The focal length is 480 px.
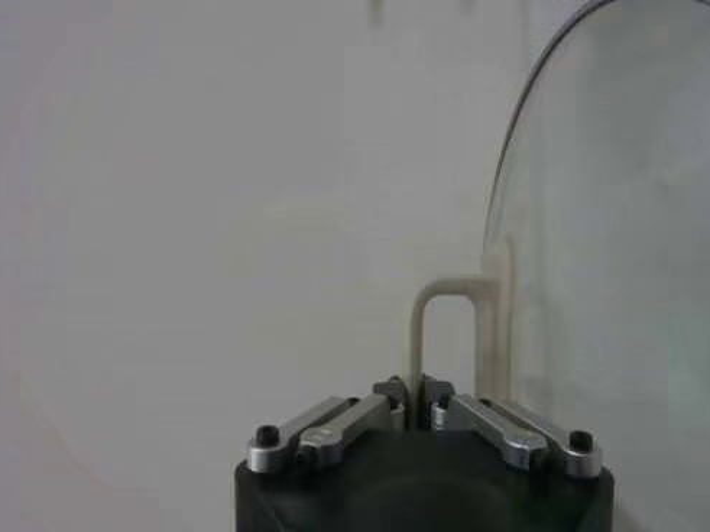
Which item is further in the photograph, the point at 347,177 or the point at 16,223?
the point at 16,223

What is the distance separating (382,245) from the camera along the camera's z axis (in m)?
0.56

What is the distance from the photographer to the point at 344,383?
1.855 ft

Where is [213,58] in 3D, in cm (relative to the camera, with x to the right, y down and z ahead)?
(-16.7, -24.7, 57.9)

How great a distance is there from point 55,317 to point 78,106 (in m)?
0.26

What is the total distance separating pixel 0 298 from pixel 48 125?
0.22 meters

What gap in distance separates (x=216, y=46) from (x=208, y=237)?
8.94 inches

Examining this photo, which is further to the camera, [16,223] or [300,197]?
[16,223]

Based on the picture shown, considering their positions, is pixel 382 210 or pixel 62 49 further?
pixel 62 49

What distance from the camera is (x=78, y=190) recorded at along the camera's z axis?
608mm

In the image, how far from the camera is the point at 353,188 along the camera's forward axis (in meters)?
0.56

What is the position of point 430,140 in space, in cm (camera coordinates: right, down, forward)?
(8.9, -14.7, 55.4)

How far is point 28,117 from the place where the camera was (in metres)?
0.61

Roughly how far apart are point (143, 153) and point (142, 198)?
0.179 ft

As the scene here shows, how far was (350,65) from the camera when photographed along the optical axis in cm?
56.2

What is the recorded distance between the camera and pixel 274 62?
1.874ft

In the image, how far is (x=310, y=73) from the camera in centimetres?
56.7

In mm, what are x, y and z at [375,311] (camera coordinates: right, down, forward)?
(25, 54, 562)

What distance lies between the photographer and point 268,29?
1.876 ft

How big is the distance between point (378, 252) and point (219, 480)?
33.5 cm

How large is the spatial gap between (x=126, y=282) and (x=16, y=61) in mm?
300
